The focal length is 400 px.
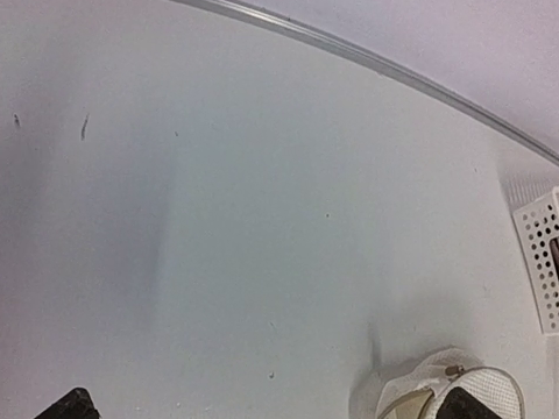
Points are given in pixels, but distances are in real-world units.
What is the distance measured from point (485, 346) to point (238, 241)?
0.322 m

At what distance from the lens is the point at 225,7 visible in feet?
1.404

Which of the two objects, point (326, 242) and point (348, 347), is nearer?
point (348, 347)

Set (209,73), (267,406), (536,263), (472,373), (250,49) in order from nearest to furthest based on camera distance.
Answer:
(267,406)
(472,373)
(209,73)
(250,49)
(536,263)

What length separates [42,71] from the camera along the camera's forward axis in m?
0.305

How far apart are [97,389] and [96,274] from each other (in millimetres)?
86

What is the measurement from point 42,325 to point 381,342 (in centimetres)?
29.4

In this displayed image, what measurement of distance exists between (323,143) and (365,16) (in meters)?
0.207

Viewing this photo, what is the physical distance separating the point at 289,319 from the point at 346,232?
10.5 centimetres

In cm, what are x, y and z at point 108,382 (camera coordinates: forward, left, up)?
(25.1, 12.3, -12.5)

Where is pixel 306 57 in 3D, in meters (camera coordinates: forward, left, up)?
(0.443, -0.032, 0.178)

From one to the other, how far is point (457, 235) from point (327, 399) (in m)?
0.255

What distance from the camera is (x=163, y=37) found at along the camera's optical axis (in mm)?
371

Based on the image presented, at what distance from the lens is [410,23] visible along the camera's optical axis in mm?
474

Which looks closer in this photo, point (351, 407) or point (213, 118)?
point (351, 407)

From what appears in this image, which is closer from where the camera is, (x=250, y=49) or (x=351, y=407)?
(x=351, y=407)

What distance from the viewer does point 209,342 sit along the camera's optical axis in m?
0.293

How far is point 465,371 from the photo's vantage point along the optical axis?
325 millimetres

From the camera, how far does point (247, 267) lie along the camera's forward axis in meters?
0.327

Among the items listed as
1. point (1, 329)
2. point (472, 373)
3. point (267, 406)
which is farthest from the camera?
point (472, 373)

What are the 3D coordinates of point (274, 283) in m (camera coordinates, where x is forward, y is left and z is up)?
(0.332, 0.004, -0.062)

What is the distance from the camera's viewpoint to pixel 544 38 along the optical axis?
0.453 metres

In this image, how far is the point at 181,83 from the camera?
1.185 feet
